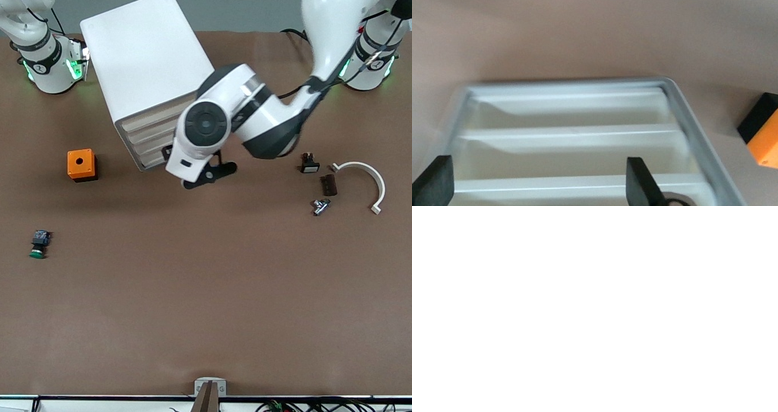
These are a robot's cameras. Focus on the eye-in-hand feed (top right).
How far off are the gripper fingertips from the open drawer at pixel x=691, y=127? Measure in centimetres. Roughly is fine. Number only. 22
